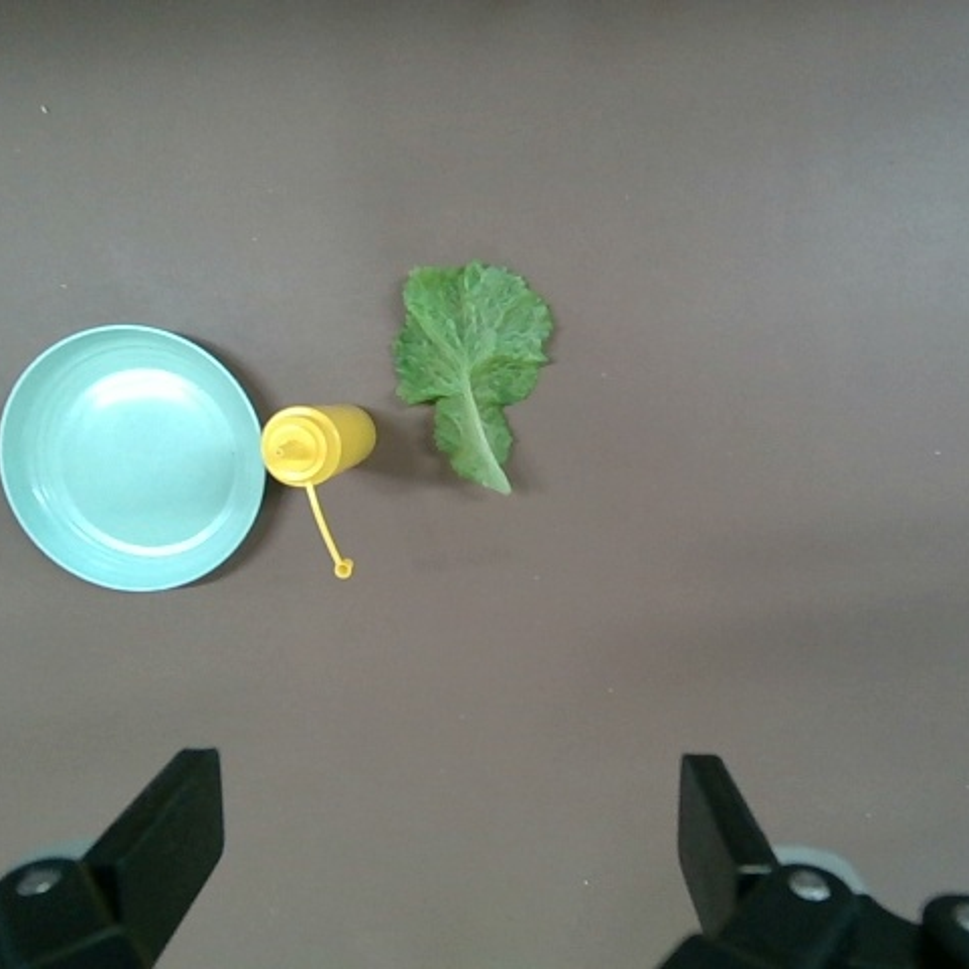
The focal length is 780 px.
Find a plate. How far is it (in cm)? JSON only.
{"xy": [130, 459], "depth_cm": 59.2}
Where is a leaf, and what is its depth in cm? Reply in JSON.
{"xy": [471, 358], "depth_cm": 57.1}
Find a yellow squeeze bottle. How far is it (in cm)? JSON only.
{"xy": [309, 443], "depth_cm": 44.7}
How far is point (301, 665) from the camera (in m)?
0.62
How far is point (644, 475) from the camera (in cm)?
60.3
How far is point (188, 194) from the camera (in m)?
0.57
